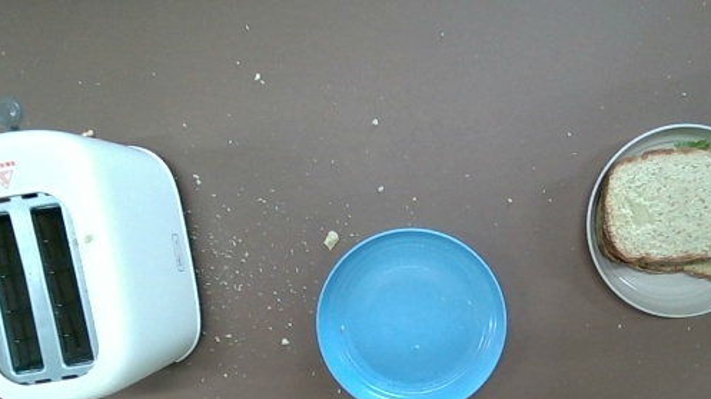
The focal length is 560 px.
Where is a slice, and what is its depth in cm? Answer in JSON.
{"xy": [674, 203], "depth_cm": 52.3}
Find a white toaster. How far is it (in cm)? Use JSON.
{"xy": [73, 260], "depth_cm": 43.1}
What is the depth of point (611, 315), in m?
0.598
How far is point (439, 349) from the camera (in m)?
0.597
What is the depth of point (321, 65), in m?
0.572
